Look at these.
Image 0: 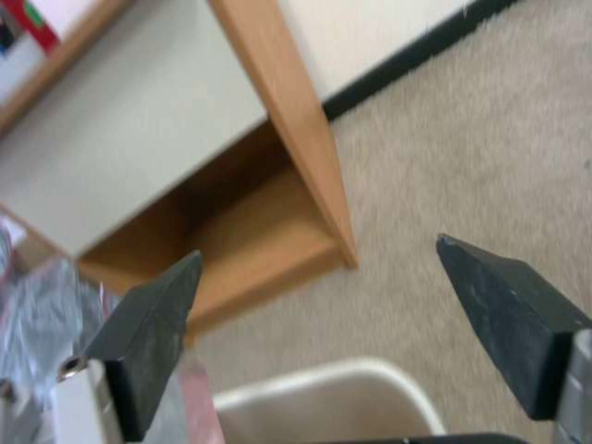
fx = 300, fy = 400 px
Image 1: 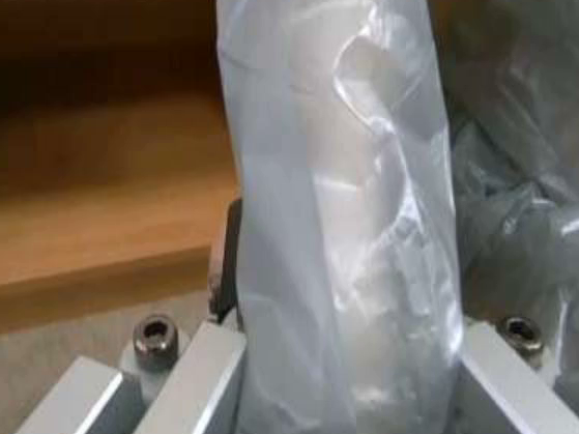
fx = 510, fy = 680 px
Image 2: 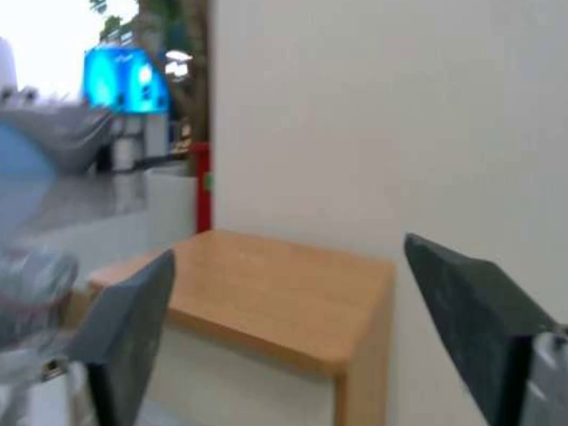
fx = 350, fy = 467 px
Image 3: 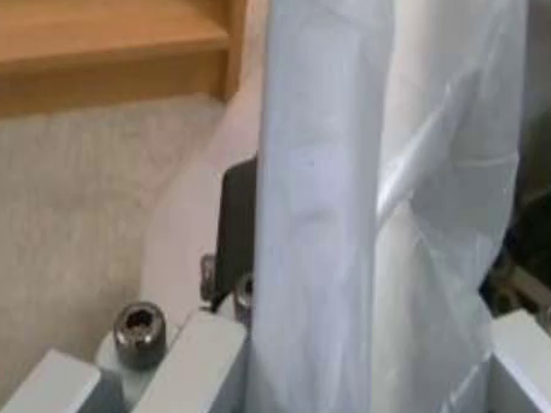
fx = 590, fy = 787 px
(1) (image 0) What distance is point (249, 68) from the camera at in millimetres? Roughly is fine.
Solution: 348 millimeters
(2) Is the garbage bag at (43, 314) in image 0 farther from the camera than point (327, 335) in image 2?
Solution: yes
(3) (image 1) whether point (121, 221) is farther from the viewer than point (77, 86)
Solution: no
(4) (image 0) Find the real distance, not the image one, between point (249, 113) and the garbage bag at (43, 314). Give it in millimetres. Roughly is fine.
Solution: 693 millimeters
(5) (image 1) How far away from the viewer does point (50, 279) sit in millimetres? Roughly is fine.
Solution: 443 millimeters
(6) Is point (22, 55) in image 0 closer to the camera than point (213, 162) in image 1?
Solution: no
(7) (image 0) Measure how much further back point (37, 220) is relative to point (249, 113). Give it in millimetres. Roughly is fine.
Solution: 58 millimeters
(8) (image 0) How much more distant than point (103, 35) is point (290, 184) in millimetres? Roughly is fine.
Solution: 337 millimeters
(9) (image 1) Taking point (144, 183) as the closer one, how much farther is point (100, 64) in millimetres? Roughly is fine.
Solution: 103 millimeters
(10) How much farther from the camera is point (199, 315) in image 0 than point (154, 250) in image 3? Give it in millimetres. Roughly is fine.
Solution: 161 millimeters
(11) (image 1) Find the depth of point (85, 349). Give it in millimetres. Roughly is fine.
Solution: 486 millimeters
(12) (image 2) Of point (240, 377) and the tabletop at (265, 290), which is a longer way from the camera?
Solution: the tabletop at (265, 290)
